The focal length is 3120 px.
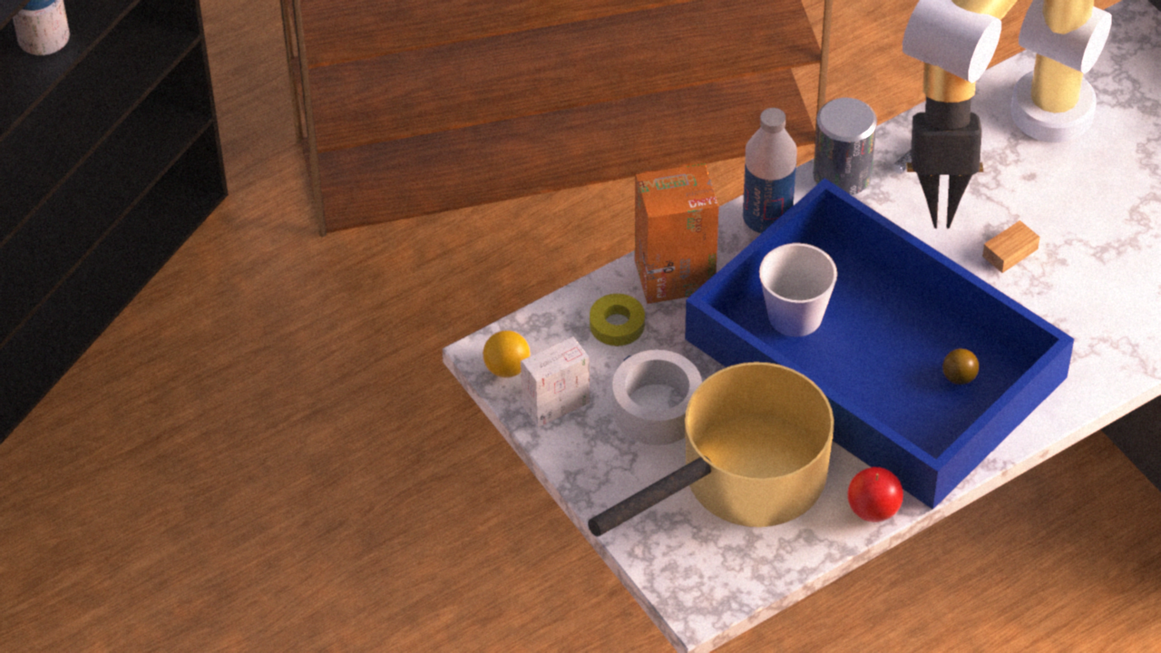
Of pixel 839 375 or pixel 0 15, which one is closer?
pixel 839 375

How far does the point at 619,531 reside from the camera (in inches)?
141.46

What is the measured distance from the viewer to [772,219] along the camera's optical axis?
3.83 meters

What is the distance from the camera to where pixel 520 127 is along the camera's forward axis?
5159 mm

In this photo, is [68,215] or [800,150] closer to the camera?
[68,215]

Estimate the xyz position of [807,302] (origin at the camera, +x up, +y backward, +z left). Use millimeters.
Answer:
(29, -3696, -269)

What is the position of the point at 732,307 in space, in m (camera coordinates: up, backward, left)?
(0.023, -3.796, -0.185)

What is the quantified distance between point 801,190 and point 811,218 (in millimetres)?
93

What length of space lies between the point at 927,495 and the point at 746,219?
462 millimetres

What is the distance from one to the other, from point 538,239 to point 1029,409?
1.48 metres

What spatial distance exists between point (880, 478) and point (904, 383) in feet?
0.64

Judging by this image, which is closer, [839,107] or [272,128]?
[839,107]

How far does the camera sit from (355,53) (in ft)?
15.55

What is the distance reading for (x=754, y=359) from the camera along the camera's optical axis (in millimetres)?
3684

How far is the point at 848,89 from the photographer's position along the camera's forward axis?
521.7 cm

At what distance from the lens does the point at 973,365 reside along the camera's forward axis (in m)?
3.69

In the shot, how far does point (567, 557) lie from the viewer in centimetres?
462.6
